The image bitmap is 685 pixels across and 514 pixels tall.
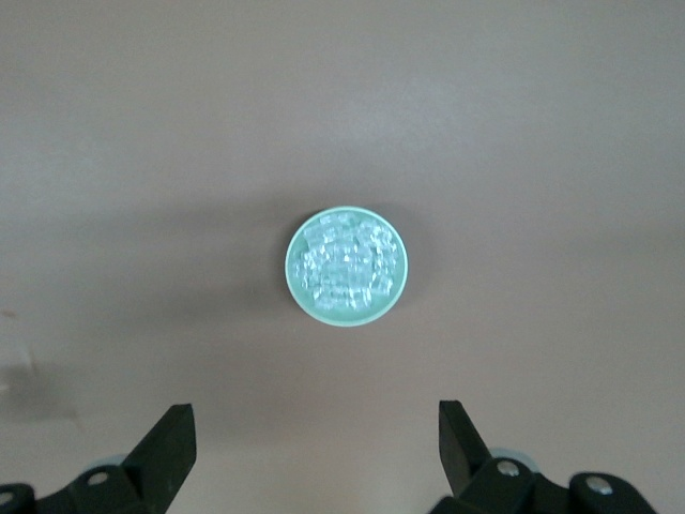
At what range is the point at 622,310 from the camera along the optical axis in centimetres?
52.2

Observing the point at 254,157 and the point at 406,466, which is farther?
the point at 406,466

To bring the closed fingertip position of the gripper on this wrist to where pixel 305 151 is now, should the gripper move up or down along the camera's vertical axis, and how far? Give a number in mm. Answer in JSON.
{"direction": "up", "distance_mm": 182}

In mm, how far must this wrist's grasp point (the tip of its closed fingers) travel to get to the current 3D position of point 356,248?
305

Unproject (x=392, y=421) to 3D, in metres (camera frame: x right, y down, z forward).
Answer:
(0.064, 0.218, 0.555)

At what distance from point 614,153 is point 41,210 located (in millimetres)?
675

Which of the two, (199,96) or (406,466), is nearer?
(199,96)

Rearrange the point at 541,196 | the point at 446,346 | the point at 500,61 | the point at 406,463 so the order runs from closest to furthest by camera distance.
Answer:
the point at 500,61 < the point at 541,196 < the point at 446,346 < the point at 406,463

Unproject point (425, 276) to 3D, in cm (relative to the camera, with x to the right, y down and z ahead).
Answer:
(9.9, 2.2, 50.9)

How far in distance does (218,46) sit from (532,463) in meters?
0.663

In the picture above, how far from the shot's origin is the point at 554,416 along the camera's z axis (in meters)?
0.556

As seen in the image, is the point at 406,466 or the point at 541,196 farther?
the point at 406,466

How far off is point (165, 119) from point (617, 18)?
0.508 metres

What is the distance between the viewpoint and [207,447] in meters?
0.560

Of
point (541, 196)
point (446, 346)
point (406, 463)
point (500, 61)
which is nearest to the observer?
point (500, 61)

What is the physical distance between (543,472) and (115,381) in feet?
1.957

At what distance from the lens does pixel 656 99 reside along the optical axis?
0.465 meters

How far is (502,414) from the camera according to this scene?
1.820 ft

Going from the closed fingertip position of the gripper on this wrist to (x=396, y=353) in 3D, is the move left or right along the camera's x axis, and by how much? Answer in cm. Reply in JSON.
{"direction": "right", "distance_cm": 7.7}

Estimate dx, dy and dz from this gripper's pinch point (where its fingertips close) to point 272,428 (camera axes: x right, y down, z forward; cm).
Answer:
(-8.7, 16.9, 39.1)

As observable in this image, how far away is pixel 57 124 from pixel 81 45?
3.57 inches

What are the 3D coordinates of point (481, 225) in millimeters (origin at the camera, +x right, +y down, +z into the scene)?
(163, -40, 496)

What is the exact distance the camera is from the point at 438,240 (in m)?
0.499

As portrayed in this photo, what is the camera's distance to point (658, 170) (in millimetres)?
483

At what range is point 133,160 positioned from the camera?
1.546 ft

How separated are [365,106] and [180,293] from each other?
314 millimetres

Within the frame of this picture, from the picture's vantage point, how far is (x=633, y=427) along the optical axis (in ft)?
1.846
